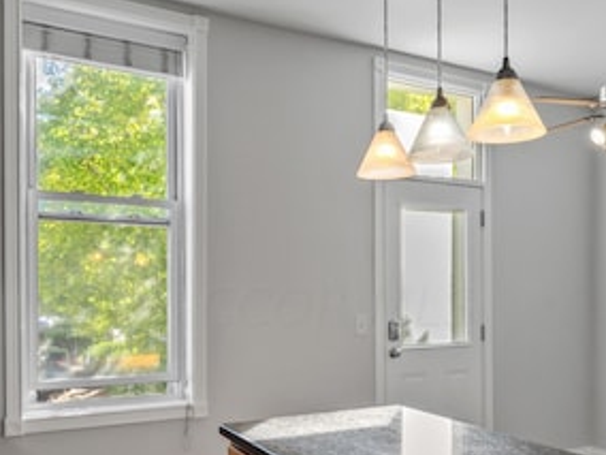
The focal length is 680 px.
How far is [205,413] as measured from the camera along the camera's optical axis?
3561 millimetres

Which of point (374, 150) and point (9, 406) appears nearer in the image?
point (374, 150)

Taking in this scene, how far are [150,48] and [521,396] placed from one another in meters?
3.35

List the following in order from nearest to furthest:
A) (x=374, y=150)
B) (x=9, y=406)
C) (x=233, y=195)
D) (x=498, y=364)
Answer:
(x=374, y=150)
(x=9, y=406)
(x=233, y=195)
(x=498, y=364)

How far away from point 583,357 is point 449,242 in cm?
152

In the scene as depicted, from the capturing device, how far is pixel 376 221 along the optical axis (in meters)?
4.19

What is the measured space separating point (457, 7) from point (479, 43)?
57 centimetres

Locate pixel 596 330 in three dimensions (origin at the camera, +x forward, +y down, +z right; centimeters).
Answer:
(503, 79, 225)

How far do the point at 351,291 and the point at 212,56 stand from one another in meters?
1.53

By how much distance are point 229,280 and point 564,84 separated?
9.75 ft

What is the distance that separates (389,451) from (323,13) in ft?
8.77

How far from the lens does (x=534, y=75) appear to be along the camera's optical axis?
4.87 meters

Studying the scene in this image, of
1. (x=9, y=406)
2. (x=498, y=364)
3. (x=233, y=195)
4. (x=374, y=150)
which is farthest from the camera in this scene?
(x=498, y=364)

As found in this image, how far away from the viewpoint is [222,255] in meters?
3.72

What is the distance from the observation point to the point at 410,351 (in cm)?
428

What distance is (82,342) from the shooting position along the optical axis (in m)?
3.42

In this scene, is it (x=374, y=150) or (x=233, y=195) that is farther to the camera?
(x=233, y=195)

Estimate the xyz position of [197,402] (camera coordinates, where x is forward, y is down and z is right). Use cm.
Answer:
(354, 93, -56)

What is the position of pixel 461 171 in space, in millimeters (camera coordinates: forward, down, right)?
(4694, -367, 1099)

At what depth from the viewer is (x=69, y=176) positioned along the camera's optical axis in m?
3.49

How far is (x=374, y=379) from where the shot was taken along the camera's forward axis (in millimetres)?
4103

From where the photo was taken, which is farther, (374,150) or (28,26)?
(28,26)

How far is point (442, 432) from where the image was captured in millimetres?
1997
